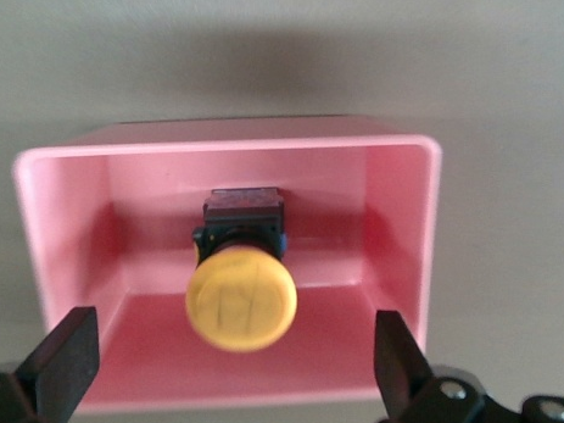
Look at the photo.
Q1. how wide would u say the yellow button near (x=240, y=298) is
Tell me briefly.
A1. I'd say 1.5 inches.

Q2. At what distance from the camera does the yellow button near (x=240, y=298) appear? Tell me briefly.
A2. It's roughly 6.4 inches from the lens.

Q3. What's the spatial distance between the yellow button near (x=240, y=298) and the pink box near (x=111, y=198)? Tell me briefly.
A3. Around 4.1 inches, point to point.

